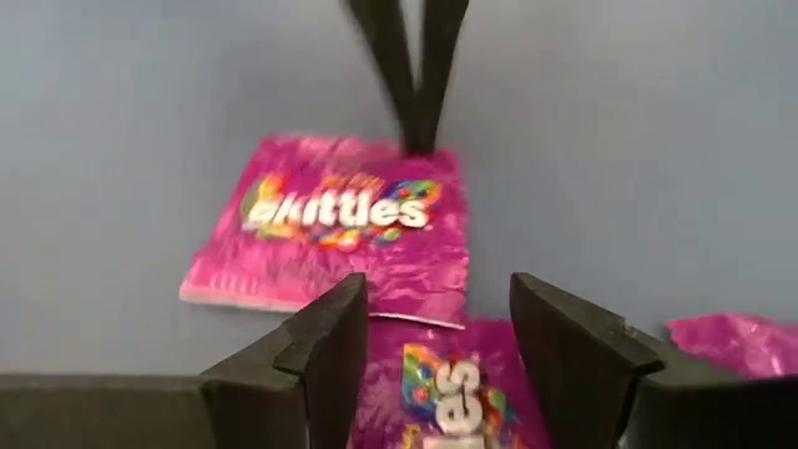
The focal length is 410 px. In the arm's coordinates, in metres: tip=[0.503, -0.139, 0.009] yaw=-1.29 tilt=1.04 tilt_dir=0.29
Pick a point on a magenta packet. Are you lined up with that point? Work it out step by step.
Magenta packet: pixel (342, 207)
Where the gripper would land if it went straight down: (439, 301)
Gap right in the picture: about -0.029 m
Gap up in the picture: about 0.033 m
Picture right, in the arm's axes = (cos(yaw), sin(yaw)) = (cos(-1.29), sin(-1.29)) = (0.277, -0.961)
Picture up, in the arm's axes = (-sin(yaw), cos(yaw)) = (0.961, 0.277)
Move = gap right * picture right + gap up * picture up = -0.029 * (0.277, -0.961) + 0.033 * (0.961, 0.277) = (0.024, 0.037) m
Target = tip + move = (0.503, -0.139) + (0.024, 0.037) = (0.527, -0.102) m
Length of the move = sqrt(0.024^2 + 0.037^2) = 0.044 m
Lined up (within 0.02 m)? 0.044 >= 0.02, so no
